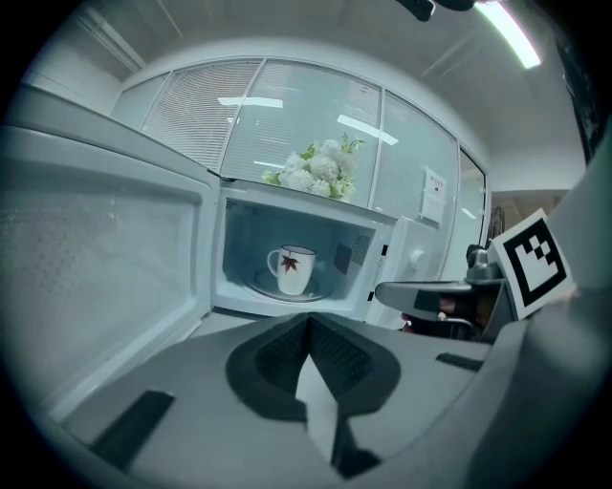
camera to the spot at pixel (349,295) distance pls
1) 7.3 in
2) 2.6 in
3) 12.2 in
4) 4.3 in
3
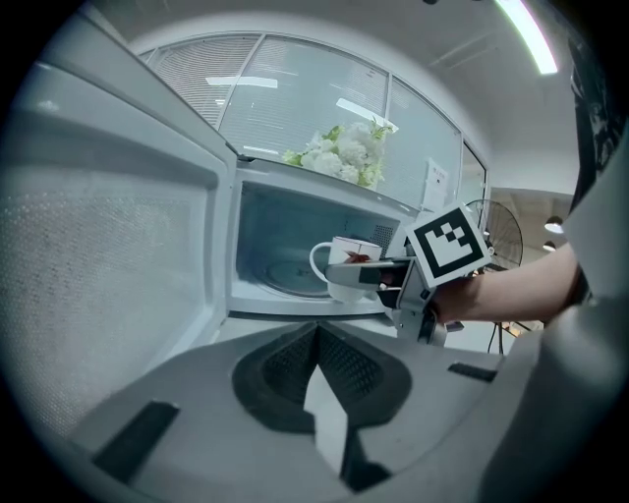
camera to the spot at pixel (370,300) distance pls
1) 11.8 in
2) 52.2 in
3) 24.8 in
1
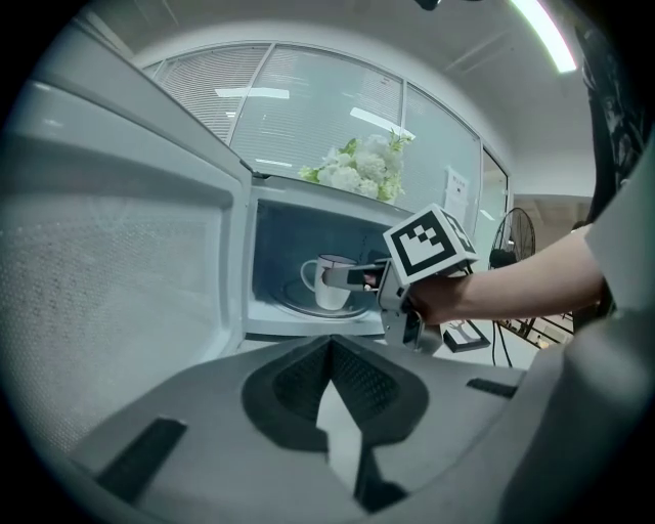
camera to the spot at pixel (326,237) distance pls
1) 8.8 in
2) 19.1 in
2
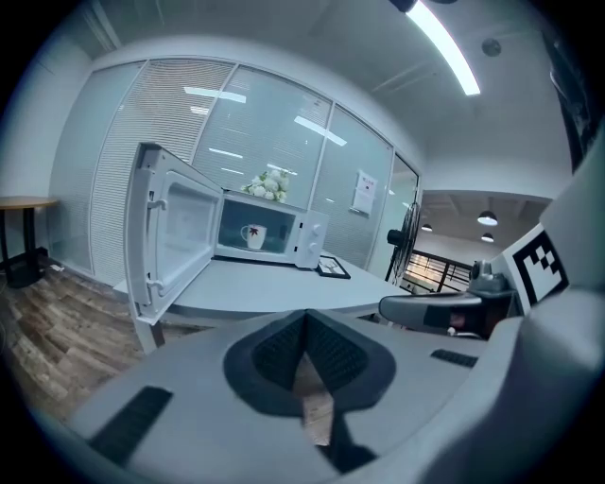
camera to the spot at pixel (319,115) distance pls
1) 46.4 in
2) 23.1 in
1
